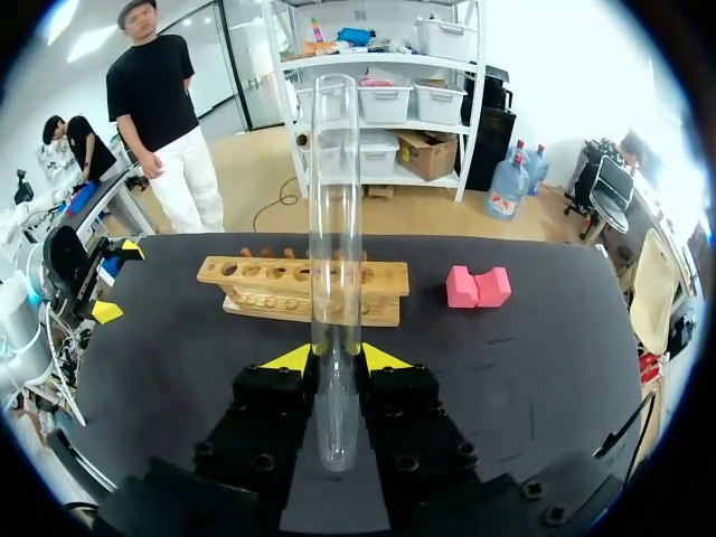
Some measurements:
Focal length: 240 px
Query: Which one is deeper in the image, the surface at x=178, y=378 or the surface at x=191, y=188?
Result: surface at x=191, y=188
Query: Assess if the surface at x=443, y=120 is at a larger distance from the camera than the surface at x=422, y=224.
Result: nope
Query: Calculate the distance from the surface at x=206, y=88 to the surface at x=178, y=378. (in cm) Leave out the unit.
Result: 434.9
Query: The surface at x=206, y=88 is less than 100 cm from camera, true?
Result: nope
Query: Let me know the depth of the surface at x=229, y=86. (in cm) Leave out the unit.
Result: 266.0
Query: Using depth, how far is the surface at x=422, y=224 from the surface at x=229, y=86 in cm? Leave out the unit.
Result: 362.4
